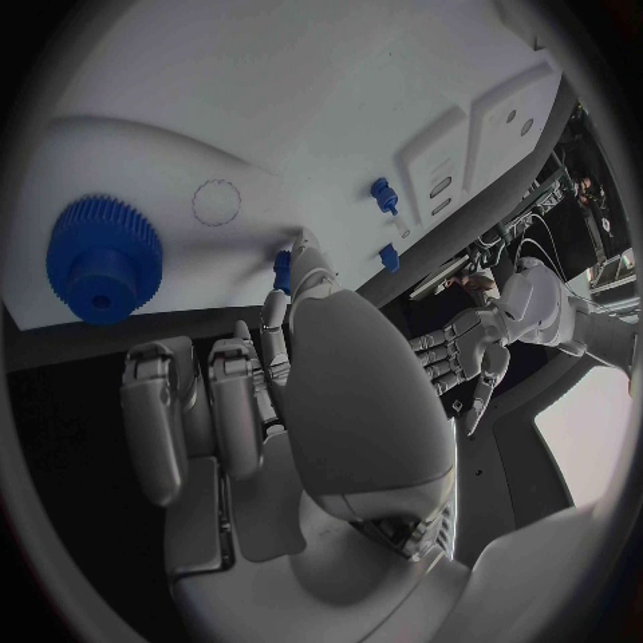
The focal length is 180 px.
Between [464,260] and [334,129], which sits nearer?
[334,129]

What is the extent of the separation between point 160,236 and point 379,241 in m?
0.193

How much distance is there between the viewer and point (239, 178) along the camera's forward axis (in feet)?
0.220

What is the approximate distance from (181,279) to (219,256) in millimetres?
29

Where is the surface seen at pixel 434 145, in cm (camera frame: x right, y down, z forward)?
(7.3, -8.8, 7.8)

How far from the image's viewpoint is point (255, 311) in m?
0.192

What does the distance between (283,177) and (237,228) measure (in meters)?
0.034

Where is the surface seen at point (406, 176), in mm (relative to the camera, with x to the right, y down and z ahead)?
(63, -82, 103)

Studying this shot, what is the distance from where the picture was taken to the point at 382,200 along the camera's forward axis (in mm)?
105

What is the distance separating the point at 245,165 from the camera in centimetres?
6.4

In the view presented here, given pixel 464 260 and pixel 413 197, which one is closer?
pixel 413 197

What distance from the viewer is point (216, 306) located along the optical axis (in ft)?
0.471

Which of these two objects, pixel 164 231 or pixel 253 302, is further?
pixel 253 302

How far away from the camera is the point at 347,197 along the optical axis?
109mm

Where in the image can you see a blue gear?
[101, 259]

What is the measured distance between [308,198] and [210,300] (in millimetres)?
99

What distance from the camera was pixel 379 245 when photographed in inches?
7.67

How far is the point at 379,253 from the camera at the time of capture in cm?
21.0
